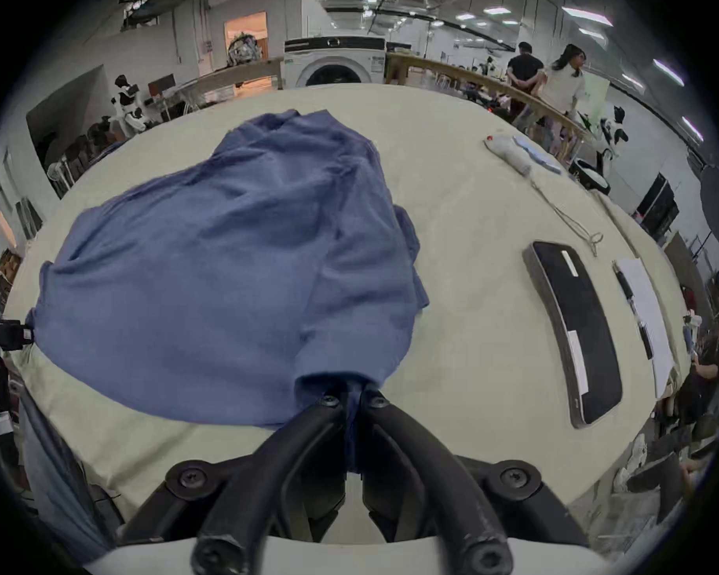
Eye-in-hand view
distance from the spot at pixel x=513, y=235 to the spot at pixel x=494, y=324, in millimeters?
106 mm
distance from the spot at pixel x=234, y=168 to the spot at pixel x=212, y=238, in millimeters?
104 mm
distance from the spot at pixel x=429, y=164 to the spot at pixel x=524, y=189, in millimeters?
143 mm
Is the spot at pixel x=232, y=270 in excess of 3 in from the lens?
yes
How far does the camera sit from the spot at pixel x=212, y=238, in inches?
6.1 in
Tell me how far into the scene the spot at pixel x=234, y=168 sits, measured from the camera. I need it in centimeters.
20.0 cm
